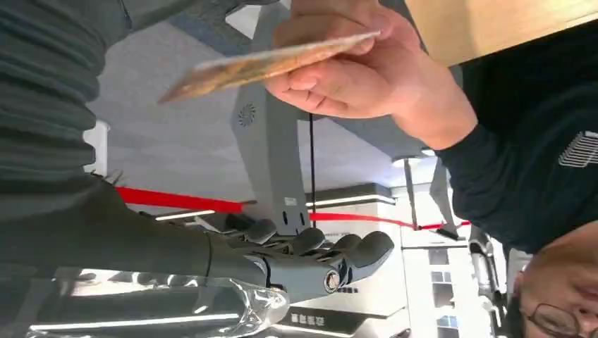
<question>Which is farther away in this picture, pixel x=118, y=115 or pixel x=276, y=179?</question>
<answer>pixel x=118, y=115</answer>
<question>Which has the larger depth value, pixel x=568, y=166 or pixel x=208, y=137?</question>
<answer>pixel x=208, y=137</answer>
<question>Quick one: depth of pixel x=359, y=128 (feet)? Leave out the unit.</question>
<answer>9</answer>
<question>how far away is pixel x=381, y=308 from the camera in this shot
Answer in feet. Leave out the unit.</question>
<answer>17</answer>
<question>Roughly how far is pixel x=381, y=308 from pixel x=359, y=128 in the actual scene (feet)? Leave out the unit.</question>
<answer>12</answer>
